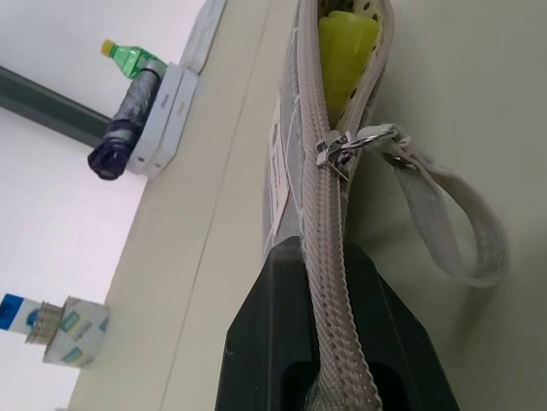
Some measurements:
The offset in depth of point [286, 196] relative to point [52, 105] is -0.777 m.
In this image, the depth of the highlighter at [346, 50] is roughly 0.115 m.
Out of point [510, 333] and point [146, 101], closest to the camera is point [510, 333].
